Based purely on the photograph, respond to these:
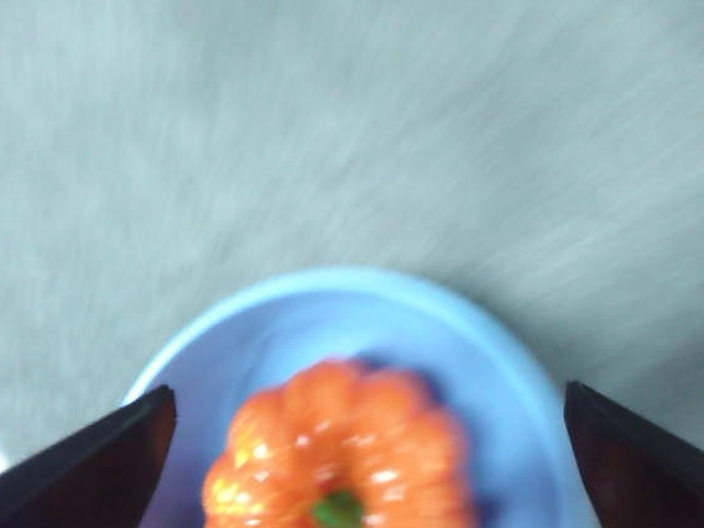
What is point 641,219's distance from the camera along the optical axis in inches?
8.52

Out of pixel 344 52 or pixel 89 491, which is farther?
pixel 344 52

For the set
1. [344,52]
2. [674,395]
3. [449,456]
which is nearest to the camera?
[449,456]

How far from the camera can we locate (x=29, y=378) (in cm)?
21.8

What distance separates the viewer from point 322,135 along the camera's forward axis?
22.8 centimetres

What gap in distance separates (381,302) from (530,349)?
6.9 cm

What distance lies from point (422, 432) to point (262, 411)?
46mm

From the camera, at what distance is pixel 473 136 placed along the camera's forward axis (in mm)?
225

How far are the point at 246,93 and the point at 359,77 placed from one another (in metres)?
0.05

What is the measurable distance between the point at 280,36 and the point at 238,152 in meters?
0.05

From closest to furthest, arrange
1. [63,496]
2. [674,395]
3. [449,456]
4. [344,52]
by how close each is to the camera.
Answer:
[63,496] < [449,456] < [674,395] < [344,52]

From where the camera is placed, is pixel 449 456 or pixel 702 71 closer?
pixel 449 456

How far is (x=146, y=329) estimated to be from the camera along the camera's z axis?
0.719ft

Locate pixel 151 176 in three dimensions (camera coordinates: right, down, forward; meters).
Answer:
(-0.081, -0.036, 0.229)

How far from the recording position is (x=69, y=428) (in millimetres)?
214

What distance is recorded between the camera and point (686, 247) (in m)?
0.21

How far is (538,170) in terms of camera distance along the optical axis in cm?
22.2

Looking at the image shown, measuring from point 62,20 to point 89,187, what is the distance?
2.96 inches

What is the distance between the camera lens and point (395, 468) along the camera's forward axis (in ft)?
0.49

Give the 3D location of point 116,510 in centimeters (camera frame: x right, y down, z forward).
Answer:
(-4.2, 4.4, 10.1)

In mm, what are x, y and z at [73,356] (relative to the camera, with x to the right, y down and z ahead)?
(-107, 36, 219)

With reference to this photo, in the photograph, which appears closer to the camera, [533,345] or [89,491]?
[89,491]

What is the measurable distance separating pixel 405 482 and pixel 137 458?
73 mm
